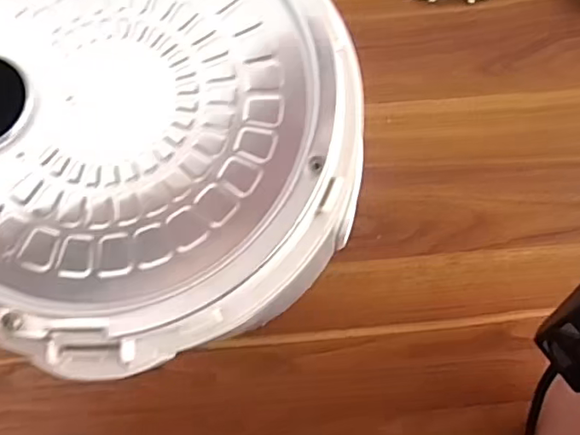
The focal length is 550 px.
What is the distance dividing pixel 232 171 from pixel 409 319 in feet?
0.718

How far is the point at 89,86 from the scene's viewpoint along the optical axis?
0.765 feet

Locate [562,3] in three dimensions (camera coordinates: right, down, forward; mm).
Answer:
(224, -176, 427)

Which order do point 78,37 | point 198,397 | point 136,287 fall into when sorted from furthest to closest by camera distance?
point 198,397 → point 78,37 → point 136,287

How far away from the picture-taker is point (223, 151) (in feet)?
0.734

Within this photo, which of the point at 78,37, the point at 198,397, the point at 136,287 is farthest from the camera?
the point at 198,397

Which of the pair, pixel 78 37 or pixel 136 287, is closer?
pixel 136 287

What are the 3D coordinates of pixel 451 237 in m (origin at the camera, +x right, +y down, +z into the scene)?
(0.118, 0.014, 0.397)

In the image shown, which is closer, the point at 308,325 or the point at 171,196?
the point at 171,196

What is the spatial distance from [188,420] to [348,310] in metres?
0.127

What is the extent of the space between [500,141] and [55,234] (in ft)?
1.035

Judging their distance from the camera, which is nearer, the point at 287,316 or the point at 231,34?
the point at 231,34

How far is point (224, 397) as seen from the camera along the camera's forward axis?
15.19 inches

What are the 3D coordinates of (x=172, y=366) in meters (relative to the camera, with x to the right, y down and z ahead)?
(-0.078, 0.099, 0.392)

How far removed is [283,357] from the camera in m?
0.389

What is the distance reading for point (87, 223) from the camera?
22.1 centimetres

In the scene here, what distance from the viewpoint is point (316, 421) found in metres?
0.382

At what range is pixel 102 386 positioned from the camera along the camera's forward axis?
1.297 feet

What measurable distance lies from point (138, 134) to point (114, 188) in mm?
24

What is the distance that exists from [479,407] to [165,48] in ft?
0.989

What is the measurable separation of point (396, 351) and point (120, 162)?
0.799 feet

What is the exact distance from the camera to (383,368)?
38.6cm

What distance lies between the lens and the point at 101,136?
8.96 inches
